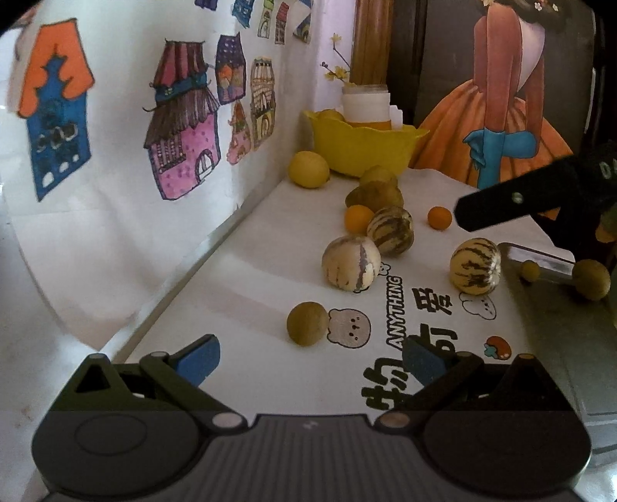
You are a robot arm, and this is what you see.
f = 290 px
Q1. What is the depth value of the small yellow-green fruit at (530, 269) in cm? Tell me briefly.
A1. Looks like 26.0 cm.

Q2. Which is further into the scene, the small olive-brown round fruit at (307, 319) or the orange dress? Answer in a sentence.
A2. The orange dress is deeper.

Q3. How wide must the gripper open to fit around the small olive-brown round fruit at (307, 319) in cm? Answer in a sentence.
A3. It measures about 2.9 cm.

